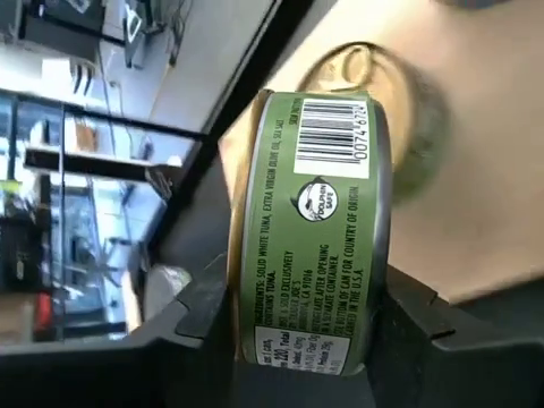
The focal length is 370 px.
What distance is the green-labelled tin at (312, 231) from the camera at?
82 mm
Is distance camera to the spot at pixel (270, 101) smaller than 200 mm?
yes
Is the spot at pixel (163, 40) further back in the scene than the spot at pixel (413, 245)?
yes
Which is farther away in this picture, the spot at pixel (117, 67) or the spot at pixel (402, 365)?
the spot at pixel (117, 67)
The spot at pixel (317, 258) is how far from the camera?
82 mm
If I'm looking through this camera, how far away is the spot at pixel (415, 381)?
67 mm
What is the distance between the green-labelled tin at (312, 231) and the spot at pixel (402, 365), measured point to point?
32 mm
